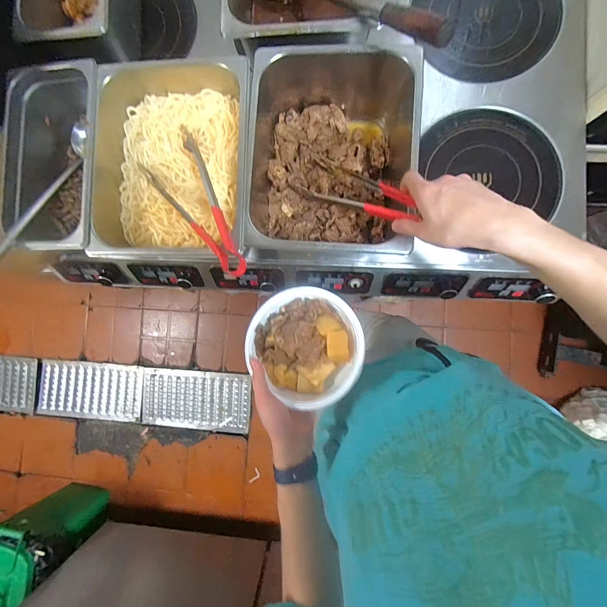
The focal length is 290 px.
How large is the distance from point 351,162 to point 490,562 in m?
0.572

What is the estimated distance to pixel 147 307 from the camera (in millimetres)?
1532

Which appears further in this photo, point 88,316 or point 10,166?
point 88,316

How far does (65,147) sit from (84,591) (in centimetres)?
162.0

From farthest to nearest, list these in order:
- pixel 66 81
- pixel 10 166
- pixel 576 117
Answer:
pixel 576 117 → pixel 66 81 → pixel 10 166

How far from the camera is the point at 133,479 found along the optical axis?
60.23 inches

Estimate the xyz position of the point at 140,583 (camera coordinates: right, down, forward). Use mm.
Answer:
(-737, 1257, 1299)

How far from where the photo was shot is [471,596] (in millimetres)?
189

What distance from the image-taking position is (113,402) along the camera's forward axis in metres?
1.595

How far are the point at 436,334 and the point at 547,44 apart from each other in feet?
3.518

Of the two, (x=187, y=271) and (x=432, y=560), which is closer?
(x=432, y=560)

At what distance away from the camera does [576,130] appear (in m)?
0.587

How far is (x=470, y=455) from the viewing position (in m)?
0.272

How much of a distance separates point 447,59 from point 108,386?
1975mm

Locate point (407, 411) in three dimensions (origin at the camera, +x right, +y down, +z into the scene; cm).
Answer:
(12.7, 13.4, 37.3)

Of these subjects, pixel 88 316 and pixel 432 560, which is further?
pixel 88 316

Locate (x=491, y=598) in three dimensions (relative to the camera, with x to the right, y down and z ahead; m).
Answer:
(0.111, 0.177, 0.184)

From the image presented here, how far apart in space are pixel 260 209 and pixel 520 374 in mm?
1465

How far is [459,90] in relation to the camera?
59.2 centimetres

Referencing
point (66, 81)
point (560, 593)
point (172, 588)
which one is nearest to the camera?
point (560, 593)

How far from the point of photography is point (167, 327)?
152.5cm

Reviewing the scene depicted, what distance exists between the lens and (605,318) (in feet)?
0.963

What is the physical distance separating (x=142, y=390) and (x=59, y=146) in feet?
4.442
